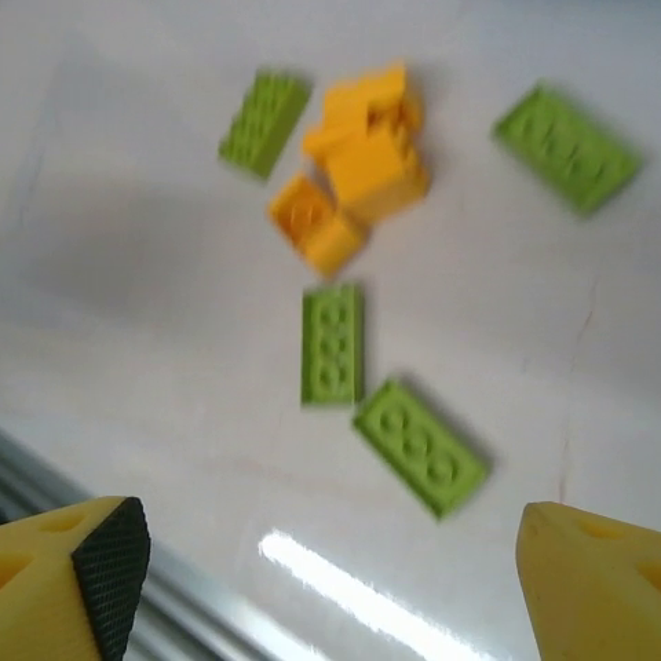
Should the camera pan left to bring the green brick near (430, 457) to the centre of the shot?
No

Tap the green brick near (430, 457) on its side farthest from the green lego near (274, 103). Does it scoot right or left as the camera sees it?
Left

